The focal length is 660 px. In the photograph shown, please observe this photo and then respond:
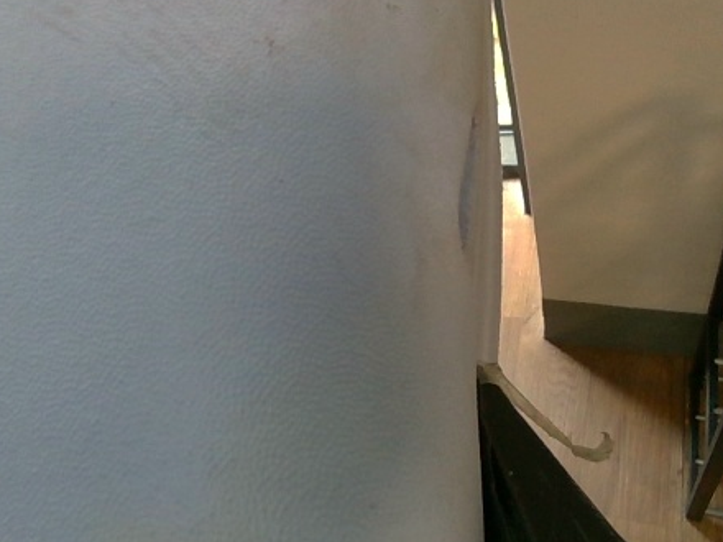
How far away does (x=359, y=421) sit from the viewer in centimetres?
6.5

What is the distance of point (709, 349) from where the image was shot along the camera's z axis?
732 mm

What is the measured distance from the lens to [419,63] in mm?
72

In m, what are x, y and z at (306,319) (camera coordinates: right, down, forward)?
(-0.005, 0.005, 0.065)

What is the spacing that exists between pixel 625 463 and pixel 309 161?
0.840 m

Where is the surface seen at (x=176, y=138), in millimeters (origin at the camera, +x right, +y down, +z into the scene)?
(-19, -14, 67)

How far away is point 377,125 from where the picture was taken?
2.72 inches

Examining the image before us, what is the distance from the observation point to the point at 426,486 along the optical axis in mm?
66

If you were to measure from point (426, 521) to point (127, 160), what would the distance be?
0.047 meters

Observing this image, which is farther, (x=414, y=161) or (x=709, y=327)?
(x=709, y=327)

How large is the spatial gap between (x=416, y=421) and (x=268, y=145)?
0.032m

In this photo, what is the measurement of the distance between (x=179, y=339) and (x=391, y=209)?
25 mm

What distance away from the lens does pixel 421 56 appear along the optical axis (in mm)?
73

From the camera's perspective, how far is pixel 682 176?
0.579 m

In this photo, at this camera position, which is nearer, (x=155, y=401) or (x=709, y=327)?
(x=155, y=401)

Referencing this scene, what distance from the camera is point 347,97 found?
69 mm

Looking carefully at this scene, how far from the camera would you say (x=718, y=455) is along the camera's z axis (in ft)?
1.918

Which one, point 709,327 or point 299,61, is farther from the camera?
point 709,327

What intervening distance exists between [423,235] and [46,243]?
0.039 m

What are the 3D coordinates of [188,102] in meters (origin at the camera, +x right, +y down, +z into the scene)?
(-0.018, -0.018, 0.068)

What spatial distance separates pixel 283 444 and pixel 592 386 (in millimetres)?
880
